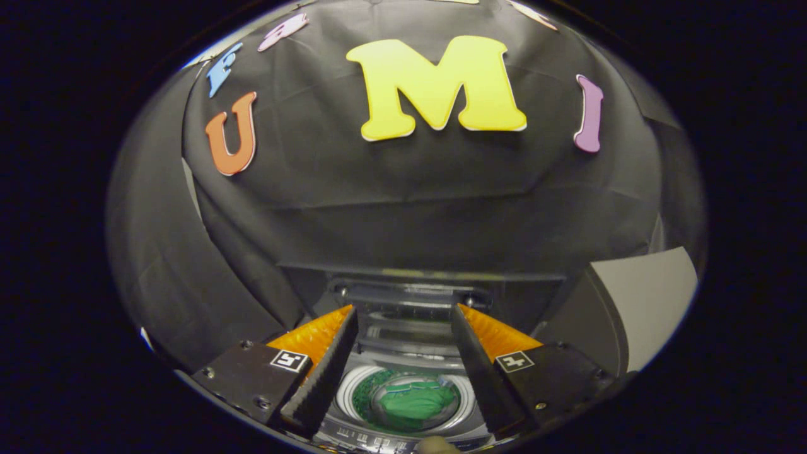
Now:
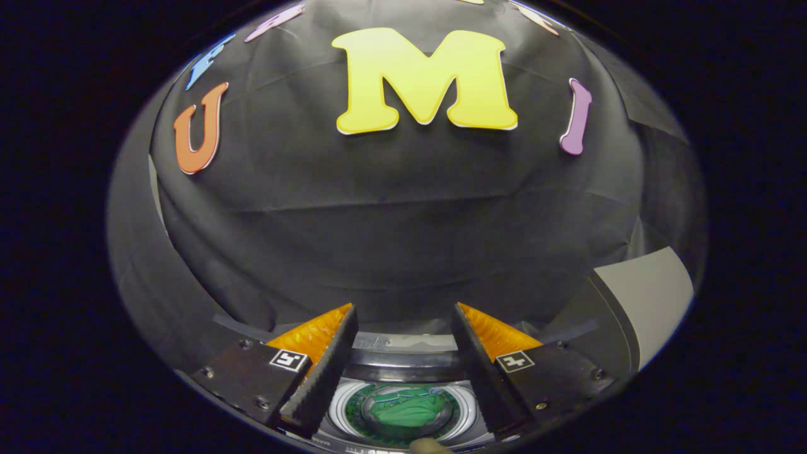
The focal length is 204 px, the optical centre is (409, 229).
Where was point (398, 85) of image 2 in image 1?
[411, 94]
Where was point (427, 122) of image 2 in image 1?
[441, 127]
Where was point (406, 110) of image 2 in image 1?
[421, 117]
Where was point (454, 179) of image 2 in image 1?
[471, 179]
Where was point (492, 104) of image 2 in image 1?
[500, 107]
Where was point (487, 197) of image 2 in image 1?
[504, 195]
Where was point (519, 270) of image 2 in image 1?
[539, 269]
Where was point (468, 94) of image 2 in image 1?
[477, 98]
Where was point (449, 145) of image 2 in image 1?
[463, 147]
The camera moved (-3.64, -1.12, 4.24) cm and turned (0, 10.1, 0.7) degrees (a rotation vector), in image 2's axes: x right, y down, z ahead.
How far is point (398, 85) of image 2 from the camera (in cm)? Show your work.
In image 1: (411, 94)
Lens distortion: too large to triangulate
Depth ≈ 29.1 cm
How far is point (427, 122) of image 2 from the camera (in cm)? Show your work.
In image 1: (441, 127)
Lens distortion: too large to triangulate
Depth ≈ 34.4 cm
